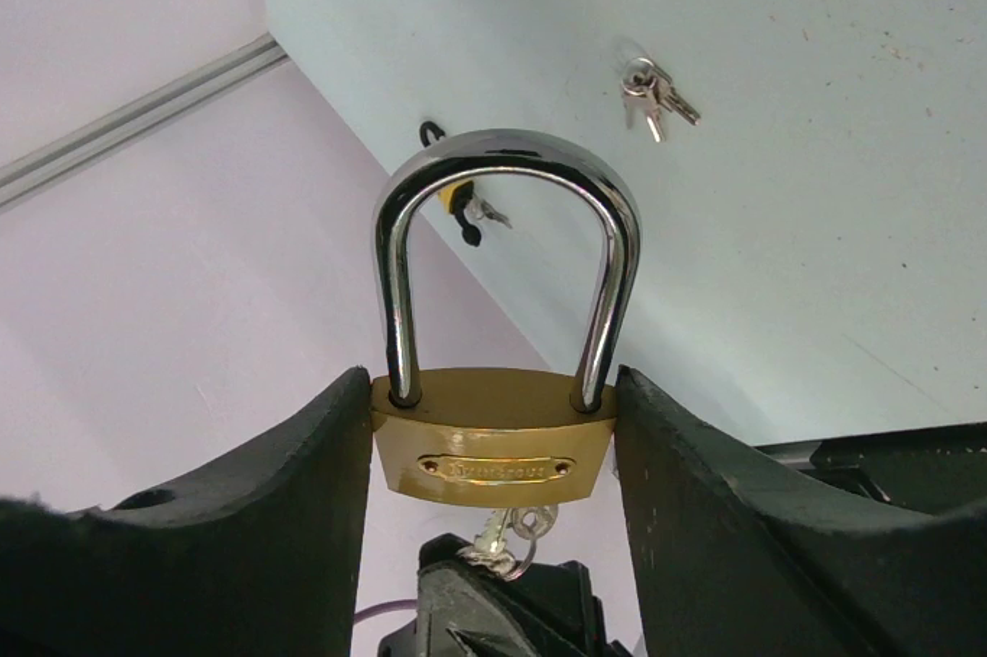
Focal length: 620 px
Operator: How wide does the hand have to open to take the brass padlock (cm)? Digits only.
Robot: 4.9
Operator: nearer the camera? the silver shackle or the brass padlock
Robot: silver shackle
